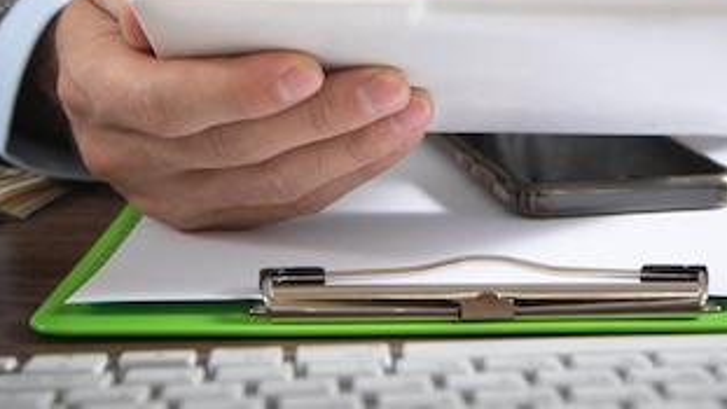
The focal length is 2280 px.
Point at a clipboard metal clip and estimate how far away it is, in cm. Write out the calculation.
Position in the image: (485, 297)
Edge pixels: (265, 293), (704, 288)
Apparent size = sqrt((704 - 265)^2 + (293 - 288)^2) = 439 px
Physical size: about 11.5 cm
Depth = focal length * physical size / apparent size = 2280 * 11.5 / 439 = 59.7 cm
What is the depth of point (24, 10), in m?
0.791
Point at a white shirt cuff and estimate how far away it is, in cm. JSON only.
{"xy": [8, 82], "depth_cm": 76.4}
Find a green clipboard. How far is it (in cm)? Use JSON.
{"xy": [527, 326], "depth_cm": 58.6}
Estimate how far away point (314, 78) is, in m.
0.603
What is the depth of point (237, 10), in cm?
58.3
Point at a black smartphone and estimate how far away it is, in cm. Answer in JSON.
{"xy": [592, 174], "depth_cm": 70.4}
